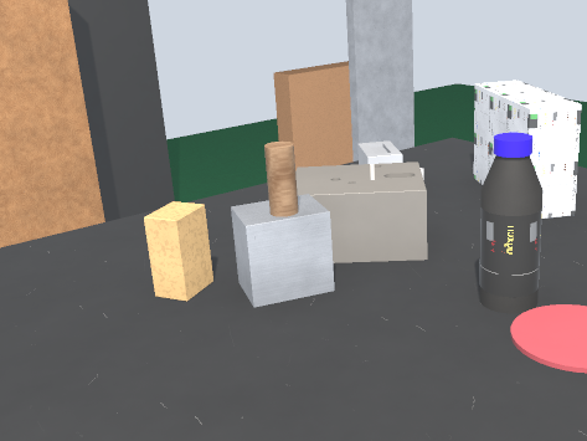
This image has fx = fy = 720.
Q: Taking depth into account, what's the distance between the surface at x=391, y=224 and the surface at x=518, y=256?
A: 0.153 metres
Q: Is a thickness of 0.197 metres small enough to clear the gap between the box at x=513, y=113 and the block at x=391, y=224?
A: No
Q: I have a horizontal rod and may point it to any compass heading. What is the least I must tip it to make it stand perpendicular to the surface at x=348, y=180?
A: 89°
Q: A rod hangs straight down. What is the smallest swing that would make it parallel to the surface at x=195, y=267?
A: 0°
